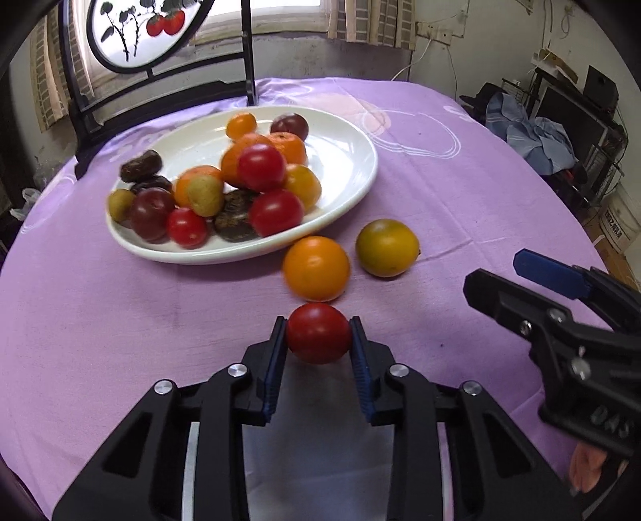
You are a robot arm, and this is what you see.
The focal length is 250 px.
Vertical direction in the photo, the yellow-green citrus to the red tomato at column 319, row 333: down.
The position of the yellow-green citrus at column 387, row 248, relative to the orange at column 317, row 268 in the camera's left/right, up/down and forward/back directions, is 42 mm to the right, 12 mm up and 13 mm forward.
